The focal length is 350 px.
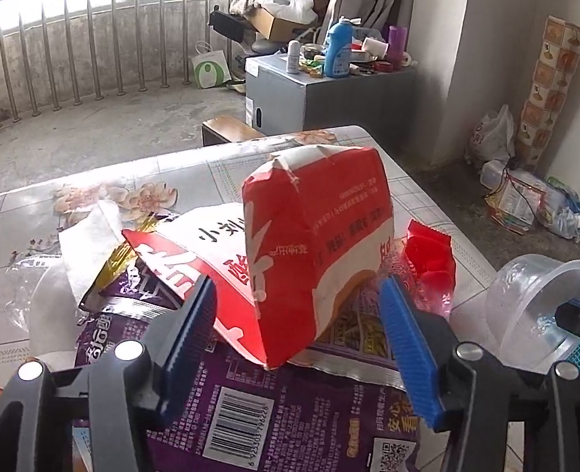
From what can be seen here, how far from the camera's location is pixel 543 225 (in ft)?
3.771

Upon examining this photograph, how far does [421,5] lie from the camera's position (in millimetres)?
1138

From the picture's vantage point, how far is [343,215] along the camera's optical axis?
200 millimetres

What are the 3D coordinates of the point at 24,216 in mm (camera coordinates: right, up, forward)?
(-328, 15, 345)

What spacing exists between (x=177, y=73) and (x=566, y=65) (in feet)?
7.160

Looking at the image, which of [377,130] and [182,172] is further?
[377,130]

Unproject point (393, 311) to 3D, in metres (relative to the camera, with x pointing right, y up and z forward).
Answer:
(0.031, -0.023, 0.101)

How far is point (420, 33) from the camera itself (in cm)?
120.8

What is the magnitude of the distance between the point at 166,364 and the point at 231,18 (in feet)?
5.862

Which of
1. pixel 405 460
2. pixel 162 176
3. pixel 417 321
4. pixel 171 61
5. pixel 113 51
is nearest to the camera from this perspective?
pixel 417 321

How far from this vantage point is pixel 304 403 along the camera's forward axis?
15.8 centimetres

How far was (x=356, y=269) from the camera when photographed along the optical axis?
20.1 centimetres

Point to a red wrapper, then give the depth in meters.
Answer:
[430,265], 0.292 meters

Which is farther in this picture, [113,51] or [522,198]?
[113,51]

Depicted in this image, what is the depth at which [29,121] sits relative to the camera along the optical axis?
1.626 metres

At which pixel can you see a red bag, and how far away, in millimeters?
(323, 237), 177 millimeters

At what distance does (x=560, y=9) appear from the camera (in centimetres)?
98.8

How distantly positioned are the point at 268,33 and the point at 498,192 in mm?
1205

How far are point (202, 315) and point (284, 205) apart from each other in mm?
70

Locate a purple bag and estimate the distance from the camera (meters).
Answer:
[270,413], 0.151 meters
